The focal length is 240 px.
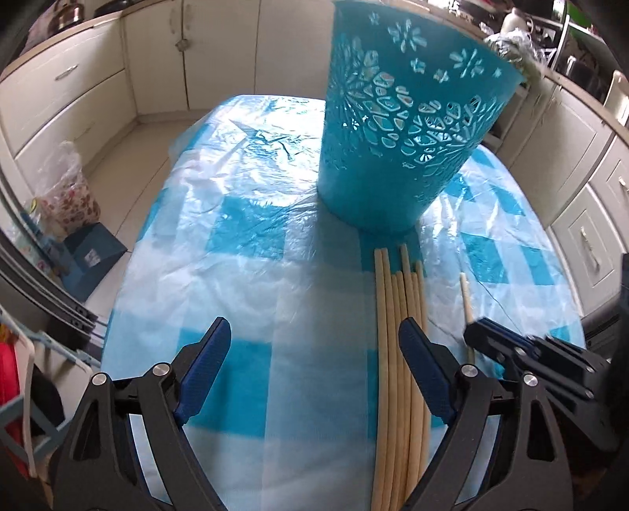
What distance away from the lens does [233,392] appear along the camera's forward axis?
11.3 cm

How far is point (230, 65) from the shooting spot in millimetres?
814

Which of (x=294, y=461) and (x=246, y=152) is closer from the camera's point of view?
(x=294, y=461)

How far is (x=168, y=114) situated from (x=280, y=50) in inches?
28.37

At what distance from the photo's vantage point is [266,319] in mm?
141

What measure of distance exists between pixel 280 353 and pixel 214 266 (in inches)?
2.86

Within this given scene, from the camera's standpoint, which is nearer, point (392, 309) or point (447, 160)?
point (447, 160)

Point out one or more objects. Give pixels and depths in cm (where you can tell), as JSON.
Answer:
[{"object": "blue box", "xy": [88, 255]}, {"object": "plastic bag", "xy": [67, 196]}, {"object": "teal cut-out bucket", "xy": [400, 129], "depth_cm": 11.2}, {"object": "lone chopstick", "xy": [465, 298], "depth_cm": 17.0}]

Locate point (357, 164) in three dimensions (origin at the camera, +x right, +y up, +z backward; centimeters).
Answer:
(2.9, 6.0, -15.0)

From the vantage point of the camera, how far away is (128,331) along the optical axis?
114mm

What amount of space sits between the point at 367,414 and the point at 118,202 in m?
1.04

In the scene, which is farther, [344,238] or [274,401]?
[344,238]

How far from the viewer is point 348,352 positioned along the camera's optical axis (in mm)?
137

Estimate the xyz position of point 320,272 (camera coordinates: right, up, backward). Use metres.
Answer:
(0.005, -0.011, -0.165)

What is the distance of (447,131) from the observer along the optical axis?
10.3 cm

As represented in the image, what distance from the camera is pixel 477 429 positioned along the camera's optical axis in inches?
1.64

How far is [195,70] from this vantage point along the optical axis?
809mm

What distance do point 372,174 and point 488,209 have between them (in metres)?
0.21
